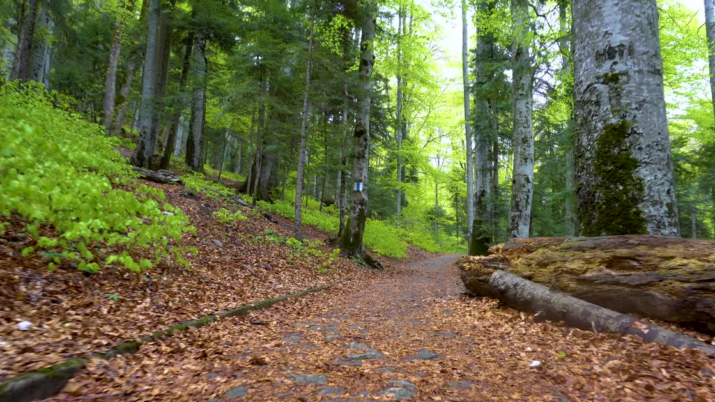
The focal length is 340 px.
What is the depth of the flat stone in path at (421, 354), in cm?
355.0
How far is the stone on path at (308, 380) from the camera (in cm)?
295.1
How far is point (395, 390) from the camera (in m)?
2.66
